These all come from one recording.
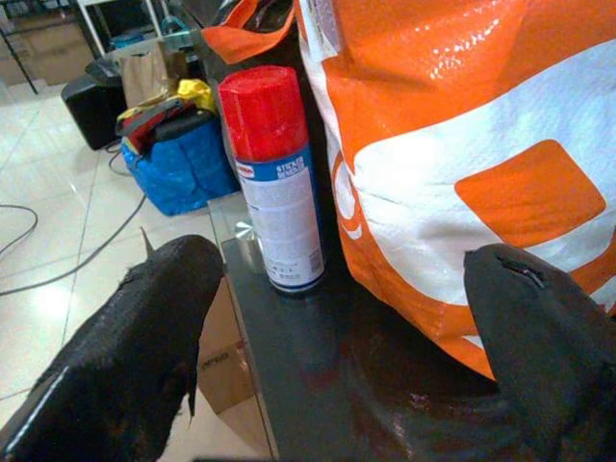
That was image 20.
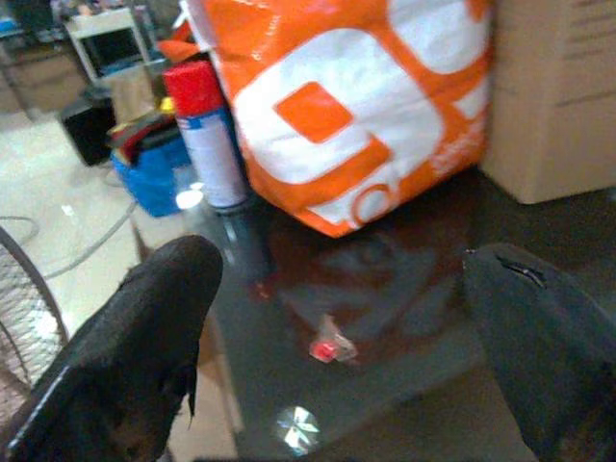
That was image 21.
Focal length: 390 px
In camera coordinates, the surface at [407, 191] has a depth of 44.4 cm.
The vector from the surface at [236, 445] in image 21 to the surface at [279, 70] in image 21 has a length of 30.7 cm.
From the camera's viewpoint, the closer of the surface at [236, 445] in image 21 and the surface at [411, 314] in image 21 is the surface at [236, 445] in image 21.
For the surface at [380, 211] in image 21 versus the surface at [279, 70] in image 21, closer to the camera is the surface at [279, 70] in image 21.
